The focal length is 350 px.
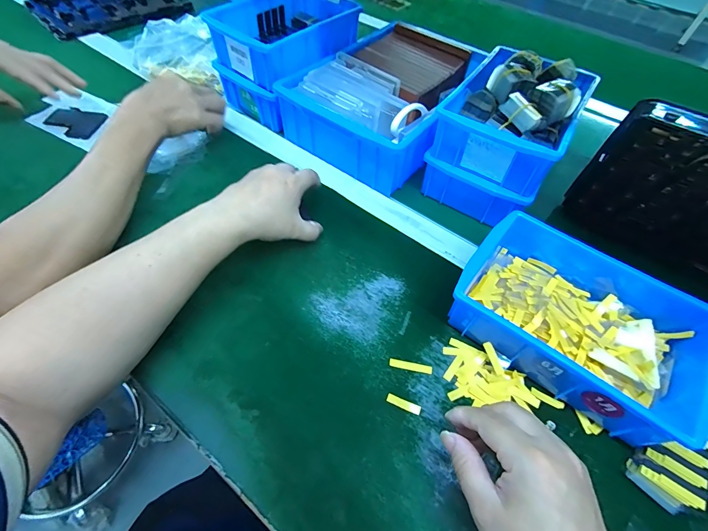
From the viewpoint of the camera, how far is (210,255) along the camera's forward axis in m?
0.30

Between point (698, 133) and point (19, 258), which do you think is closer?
point (698, 133)

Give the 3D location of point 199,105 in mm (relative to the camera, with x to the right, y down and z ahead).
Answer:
(-198, -205, 444)

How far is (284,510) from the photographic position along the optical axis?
0.843 feet

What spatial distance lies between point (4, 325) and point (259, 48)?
0.39 metres

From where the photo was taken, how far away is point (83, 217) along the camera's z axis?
325 millimetres

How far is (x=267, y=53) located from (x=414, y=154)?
0.23 metres

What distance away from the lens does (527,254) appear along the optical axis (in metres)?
0.38

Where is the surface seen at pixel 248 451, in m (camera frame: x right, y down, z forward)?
(-0.085, 0.149, 0.277)

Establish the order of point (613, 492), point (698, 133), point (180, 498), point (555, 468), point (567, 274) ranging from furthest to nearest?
point (180, 498) > point (567, 274) > point (613, 492) > point (698, 133) > point (555, 468)

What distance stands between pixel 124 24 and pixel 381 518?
0.95 m

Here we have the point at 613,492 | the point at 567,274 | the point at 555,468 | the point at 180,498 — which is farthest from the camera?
the point at 180,498

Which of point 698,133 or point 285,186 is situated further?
point 285,186

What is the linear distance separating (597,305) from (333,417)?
0.28 m

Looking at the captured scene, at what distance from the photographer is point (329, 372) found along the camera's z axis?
31.7 cm

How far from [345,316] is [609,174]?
1.008ft

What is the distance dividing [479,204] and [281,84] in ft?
0.99

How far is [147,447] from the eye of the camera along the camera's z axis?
0.93 metres

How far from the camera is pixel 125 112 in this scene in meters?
0.39

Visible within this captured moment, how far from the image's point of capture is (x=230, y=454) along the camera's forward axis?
276mm

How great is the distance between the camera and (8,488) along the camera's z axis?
197 millimetres

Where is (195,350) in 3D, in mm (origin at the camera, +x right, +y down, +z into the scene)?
(-144, 77, 314)

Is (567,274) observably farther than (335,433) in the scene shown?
Yes
